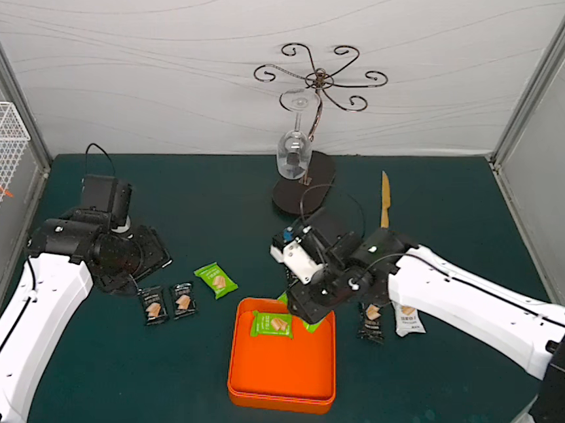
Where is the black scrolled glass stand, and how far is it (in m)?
(303, 197), 1.162 m
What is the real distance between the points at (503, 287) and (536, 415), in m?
0.128
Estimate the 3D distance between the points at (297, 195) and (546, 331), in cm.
71.0
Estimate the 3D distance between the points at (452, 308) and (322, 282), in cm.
21.2
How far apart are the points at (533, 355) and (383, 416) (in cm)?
43.6
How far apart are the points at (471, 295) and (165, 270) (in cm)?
43.1
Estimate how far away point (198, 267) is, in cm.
100.9
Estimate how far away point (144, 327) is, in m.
0.938
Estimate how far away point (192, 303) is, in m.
0.961
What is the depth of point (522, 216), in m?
1.179
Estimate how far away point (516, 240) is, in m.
1.094
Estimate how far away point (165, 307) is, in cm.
95.7
